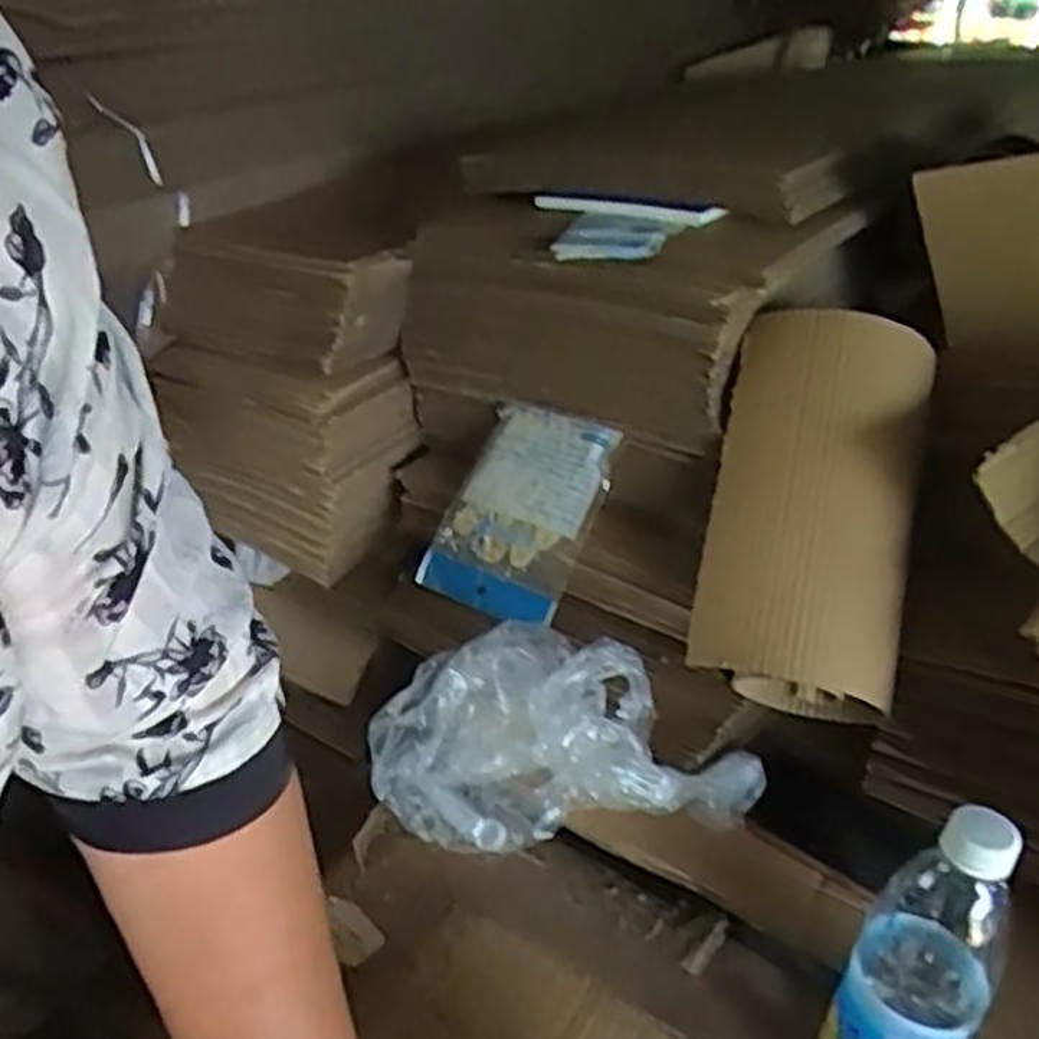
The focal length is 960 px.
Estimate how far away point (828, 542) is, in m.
0.64
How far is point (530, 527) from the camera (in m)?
0.79
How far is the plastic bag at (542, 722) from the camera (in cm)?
69.4
